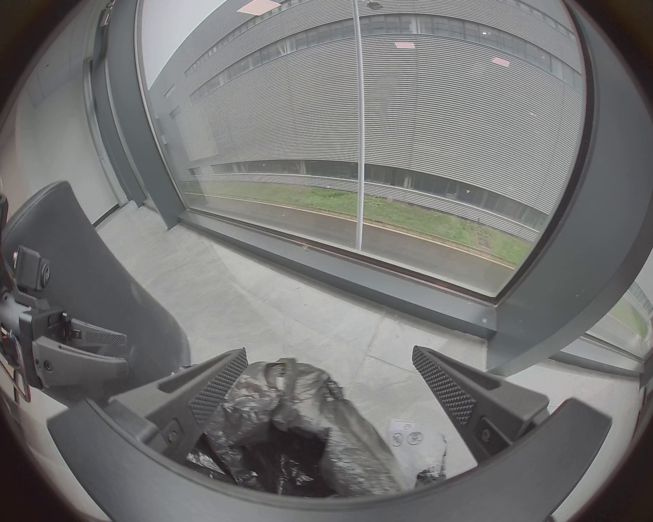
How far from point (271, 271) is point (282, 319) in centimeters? 16.1 centimeters.
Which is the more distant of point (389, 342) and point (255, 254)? Point (255, 254).
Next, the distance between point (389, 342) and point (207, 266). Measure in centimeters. 59.1 centimeters.
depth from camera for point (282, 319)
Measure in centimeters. 39.0 centimeters.
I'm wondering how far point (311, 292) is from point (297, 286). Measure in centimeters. 4.1 centimeters.
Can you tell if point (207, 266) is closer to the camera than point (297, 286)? Nope.
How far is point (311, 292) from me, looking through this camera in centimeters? 43.6 centimeters.
